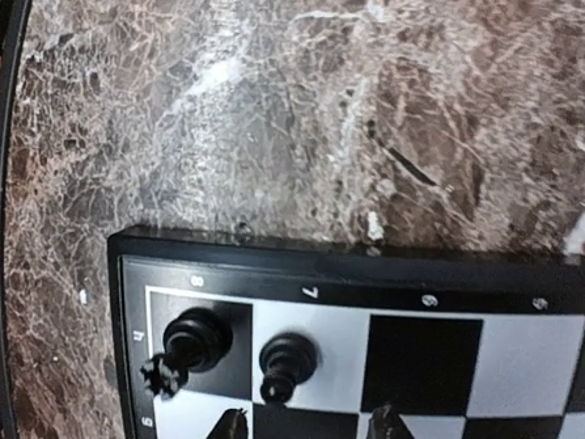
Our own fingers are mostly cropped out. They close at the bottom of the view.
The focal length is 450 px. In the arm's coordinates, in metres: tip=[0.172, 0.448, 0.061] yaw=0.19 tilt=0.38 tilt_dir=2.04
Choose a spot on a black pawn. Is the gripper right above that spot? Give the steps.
Black pawn: at (288, 354)
Spot straight below the gripper: (319, 379)
Offset right in the image: about -0.007 m
Offset up in the image: about 0.011 m
Image right, in the arm's axes = (cos(yaw), sin(yaw)) = (cos(0.19), sin(0.19)) = (0.982, 0.189)
Image up, in the arm's axes = (-sin(yaw), cos(yaw)) = (-0.189, 0.982)
Move = offset right * image right + offset up * image up = -0.007 * (0.982, 0.189) + 0.011 * (-0.189, 0.982) = (-0.009, 0.009) m
Target = tip + move = (0.172, 0.448) + (-0.009, 0.009) = (0.163, 0.457) m
Length of the move = sqrt((-0.009)^2 + 0.009^2) = 0.013 m
Lined up (within 0.02 m)? 0.013 < 0.02, so yes
